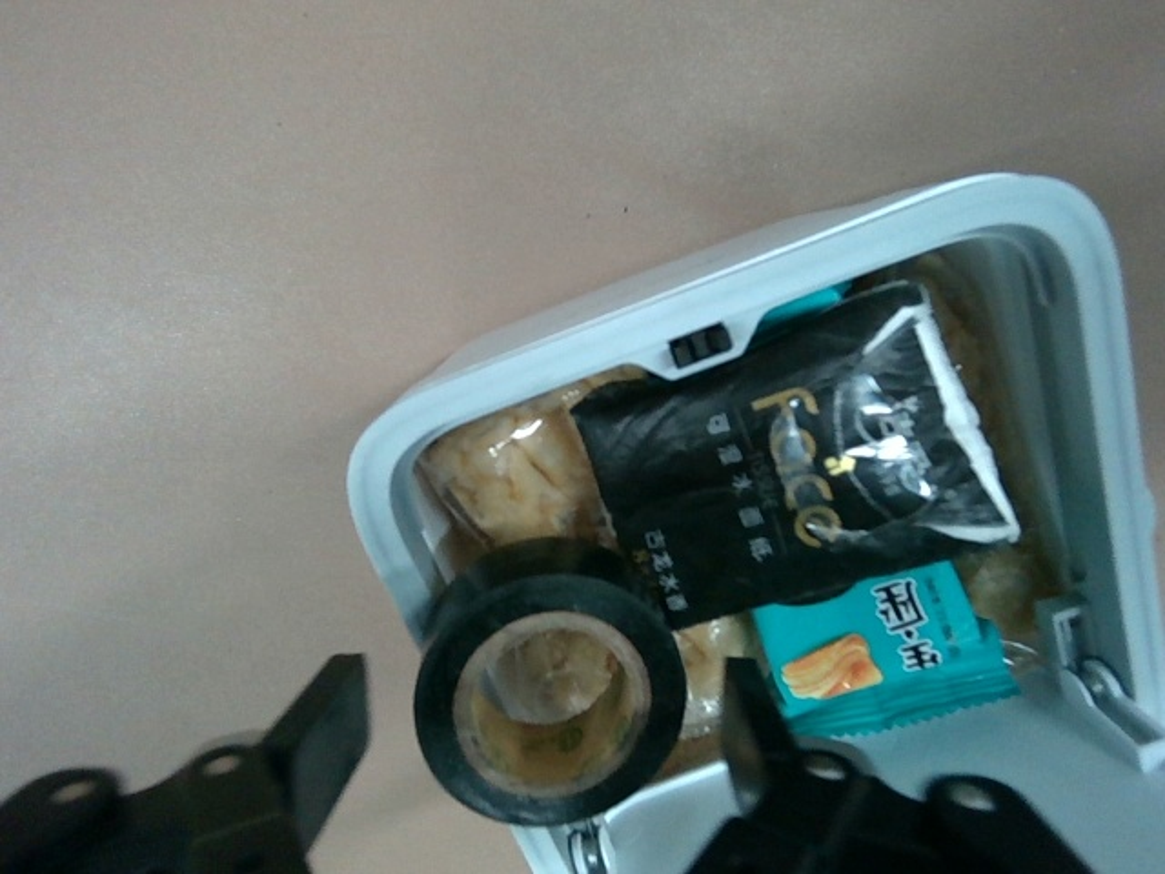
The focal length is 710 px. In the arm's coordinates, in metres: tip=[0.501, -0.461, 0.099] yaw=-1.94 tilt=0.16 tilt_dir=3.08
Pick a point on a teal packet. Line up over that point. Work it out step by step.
Teal packet: pixel (883, 658)
Going straight down, the gripper lands at: (543, 711)
Gap right in the picture ≈ 0.079 m
Gap up in the picture ≈ 0.011 m
Picture right, in the arm's axes = (cos(yaw), sin(yaw)) = (cos(-1.94), sin(-1.94)) = (-0.361, -0.933)
Picture up, in the arm's axes = (-sin(yaw), cos(yaw)) = (0.933, -0.361)
Move = gap right * picture right + gap up * picture up = 0.079 * (-0.361, -0.933) + 0.011 * (0.933, -0.361) = (-0.018, -0.078) m
Goal = tip + move = (0.501, -0.461) + (-0.018, -0.078) = (0.483, -0.539) m
Distance to move = sqrt((-0.018)^2 + (-0.078)^2) = 0.080 m
Already lined up (within 0.02 m)? 0.080 >= 0.02, so no
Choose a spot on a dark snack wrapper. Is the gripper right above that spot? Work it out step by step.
Dark snack wrapper: pixel (801, 474)
Going straight down, the gripper lands at: (543, 711)
Gap right in the picture ≈ 0.052 m
Gap up in the picture ≈ 0.061 m
Picture right, in the arm's axes = (cos(yaw), sin(yaw)) = (cos(-1.94), sin(-1.94)) = (-0.361, -0.933)
Picture up, in the arm's axes = (-sin(yaw), cos(yaw)) = (0.933, -0.361)
Move = gap right * picture right + gap up * picture up = 0.052 * (-0.361, -0.933) + 0.061 * (0.933, -0.361) = (0.038, -0.071) m
Goal = tip + move = (0.501, -0.461) + (0.038, -0.071) = (0.539, -0.532) m
Distance to move = sqrt(0.038^2 + (-0.071)^2) = 0.081 m
Lined up (within 0.02 m)? 0.081 >= 0.02, so no
